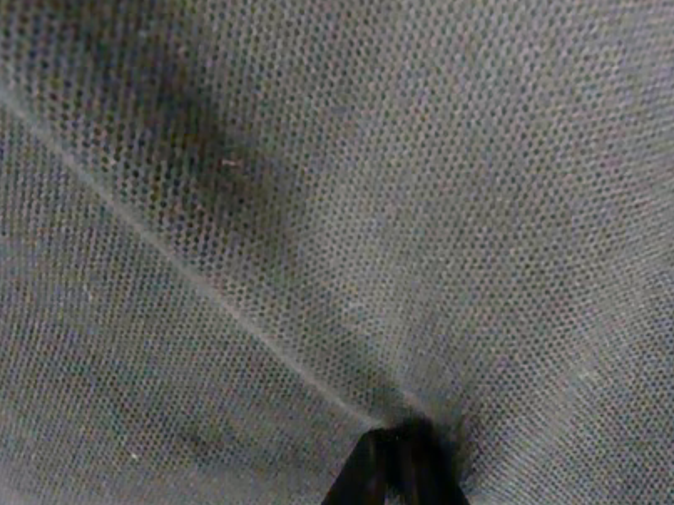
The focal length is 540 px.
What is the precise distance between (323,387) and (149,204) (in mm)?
39

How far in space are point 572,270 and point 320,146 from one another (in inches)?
1.49

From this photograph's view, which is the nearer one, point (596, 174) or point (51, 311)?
point (596, 174)

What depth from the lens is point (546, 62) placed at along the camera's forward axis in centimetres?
6.1

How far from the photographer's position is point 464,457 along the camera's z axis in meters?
0.087

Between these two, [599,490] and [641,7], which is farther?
[599,490]

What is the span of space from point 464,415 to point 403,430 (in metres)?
0.011

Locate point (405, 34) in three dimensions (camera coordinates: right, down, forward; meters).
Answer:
(0.008, -0.025, 0.063)

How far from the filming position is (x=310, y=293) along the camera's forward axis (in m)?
0.081

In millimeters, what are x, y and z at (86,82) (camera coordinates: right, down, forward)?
(-30, -20, 69)

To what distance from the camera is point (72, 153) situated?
0.074 metres

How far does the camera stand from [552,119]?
0.207 ft

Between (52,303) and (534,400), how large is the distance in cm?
7.6

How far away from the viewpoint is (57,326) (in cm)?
9.2

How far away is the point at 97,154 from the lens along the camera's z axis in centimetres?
7.3

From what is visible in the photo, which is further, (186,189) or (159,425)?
(159,425)

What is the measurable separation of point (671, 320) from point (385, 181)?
0.153 feet

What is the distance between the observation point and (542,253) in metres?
0.070

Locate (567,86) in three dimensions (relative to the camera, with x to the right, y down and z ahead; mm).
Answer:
(27, -20, 61)

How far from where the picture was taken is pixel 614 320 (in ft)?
0.244
